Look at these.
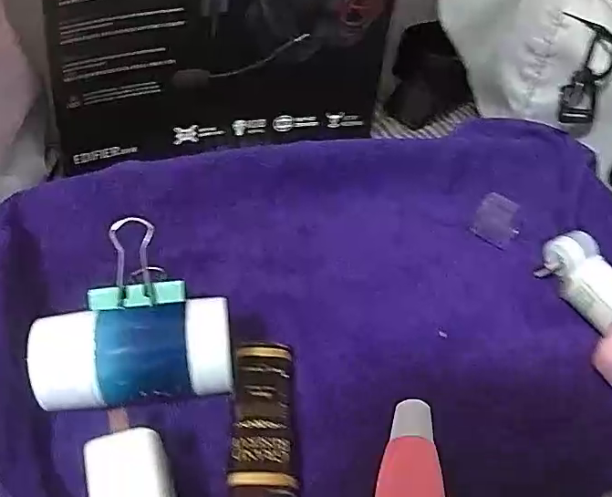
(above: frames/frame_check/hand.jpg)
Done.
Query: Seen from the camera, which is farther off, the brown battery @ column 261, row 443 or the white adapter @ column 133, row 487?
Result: brown battery
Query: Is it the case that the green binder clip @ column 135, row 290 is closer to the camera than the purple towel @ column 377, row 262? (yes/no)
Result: Yes
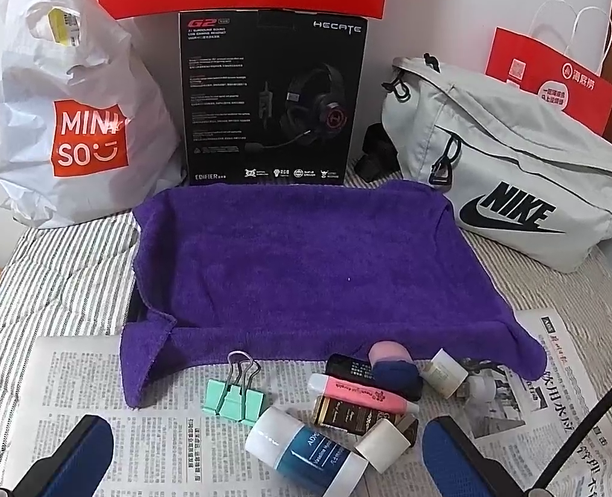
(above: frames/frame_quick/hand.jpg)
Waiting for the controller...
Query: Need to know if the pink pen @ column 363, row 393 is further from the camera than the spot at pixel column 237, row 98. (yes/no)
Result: No
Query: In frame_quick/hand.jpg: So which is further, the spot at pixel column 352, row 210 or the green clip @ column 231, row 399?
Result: spot at pixel column 352, row 210
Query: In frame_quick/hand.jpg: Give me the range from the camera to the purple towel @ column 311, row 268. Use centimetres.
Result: 36.7
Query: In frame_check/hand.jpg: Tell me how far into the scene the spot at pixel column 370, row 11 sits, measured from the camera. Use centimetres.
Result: 33.3
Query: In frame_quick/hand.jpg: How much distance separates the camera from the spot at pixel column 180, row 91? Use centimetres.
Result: 42.2
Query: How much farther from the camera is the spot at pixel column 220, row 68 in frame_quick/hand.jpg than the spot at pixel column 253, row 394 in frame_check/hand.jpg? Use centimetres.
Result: 18.3
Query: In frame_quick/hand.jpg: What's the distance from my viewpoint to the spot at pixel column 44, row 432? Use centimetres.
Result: 20.2
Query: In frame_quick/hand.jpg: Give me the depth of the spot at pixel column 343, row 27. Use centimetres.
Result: 37.3
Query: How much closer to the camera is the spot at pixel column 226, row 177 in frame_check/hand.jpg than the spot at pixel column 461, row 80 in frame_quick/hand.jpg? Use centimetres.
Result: 9.9
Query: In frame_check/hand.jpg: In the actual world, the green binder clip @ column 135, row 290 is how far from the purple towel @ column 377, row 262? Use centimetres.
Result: 11.8
